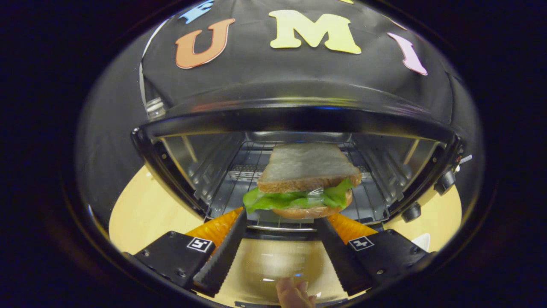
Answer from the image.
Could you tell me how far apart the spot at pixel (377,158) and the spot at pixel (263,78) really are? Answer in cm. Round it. ~46cm
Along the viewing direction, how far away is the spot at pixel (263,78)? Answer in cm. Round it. ~42cm
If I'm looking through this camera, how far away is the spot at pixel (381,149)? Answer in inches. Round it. ~7in
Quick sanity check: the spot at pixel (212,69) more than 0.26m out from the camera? yes
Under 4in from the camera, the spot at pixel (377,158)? no
